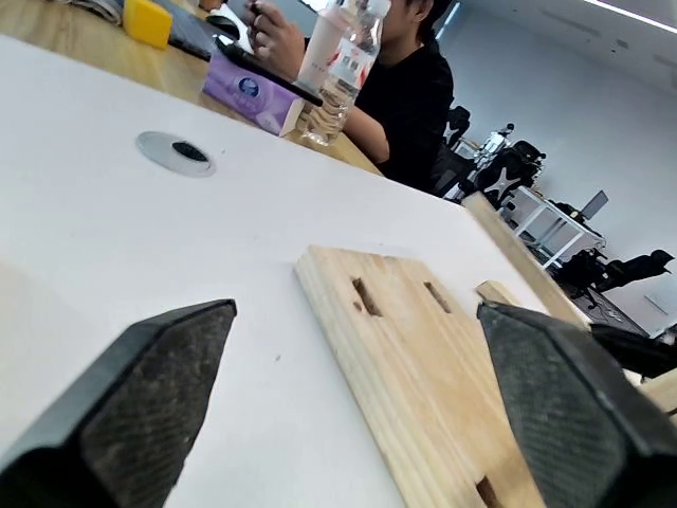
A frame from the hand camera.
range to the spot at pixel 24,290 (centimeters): 13.7
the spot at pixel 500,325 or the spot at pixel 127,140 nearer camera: spot at pixel 500,325
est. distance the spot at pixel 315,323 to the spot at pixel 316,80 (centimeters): 51.4
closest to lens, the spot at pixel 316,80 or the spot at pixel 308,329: spot at pixel 308,329
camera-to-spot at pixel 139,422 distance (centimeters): 5.5
